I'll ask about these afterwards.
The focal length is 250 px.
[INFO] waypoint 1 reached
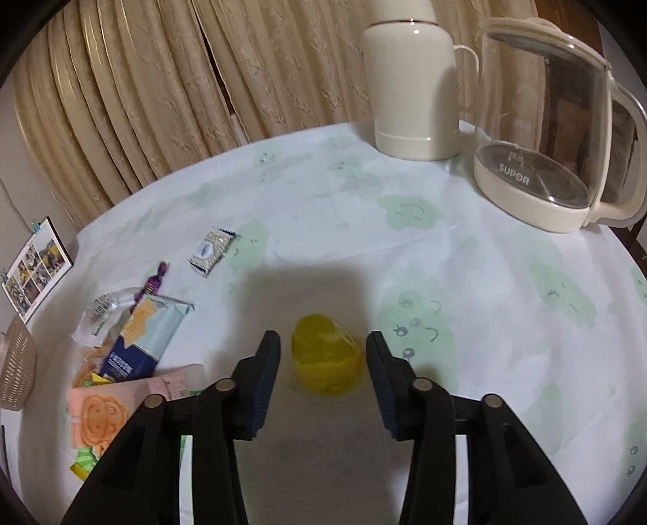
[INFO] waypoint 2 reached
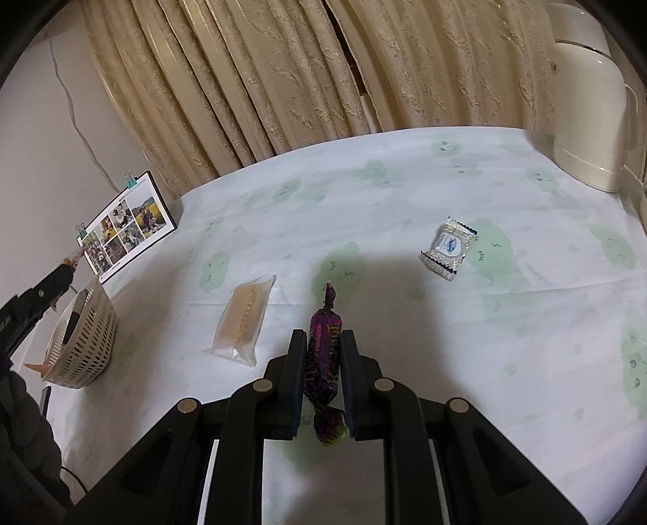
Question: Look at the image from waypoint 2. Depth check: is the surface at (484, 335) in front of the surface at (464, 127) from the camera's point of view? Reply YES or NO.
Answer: YES.

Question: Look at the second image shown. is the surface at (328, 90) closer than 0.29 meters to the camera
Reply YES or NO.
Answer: NO.

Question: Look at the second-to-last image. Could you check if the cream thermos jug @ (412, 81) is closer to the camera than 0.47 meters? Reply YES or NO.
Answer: YES.

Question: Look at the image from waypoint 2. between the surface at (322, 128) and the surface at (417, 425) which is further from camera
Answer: That's the surface at (322, 128).

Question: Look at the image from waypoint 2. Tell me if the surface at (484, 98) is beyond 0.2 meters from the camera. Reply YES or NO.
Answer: YES.

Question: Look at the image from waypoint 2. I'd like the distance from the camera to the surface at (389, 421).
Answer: 0.063 meters.

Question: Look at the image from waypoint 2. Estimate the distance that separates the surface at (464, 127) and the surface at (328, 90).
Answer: Close to 0.517 meters.

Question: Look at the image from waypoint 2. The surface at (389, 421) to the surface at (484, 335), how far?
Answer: 0.095 meters or so.

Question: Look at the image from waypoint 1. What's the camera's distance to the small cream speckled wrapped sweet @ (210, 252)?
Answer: Roughly 0.206 meters.

